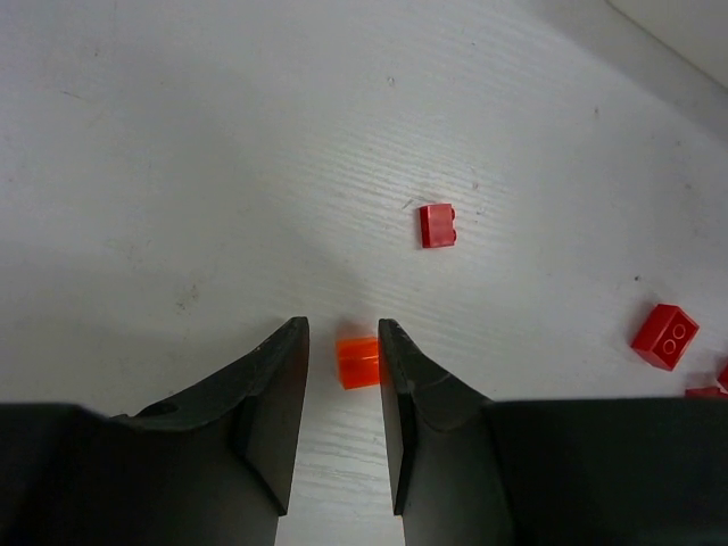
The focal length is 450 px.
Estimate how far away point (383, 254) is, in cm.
16.6
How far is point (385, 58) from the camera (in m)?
0.162
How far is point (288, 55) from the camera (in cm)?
15.5
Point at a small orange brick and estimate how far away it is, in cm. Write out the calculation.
Location: (358, 362)
Endpoints: (356, 338), (360, 387)
Apparent size = sqrt((360 - 356)^2 + (387 - 338)^2) = 49 px
True size ≈ 1.8 cm
Distance = focal length * true size / apparent size = 450 * 1.8 / 49 = 16.5 cm
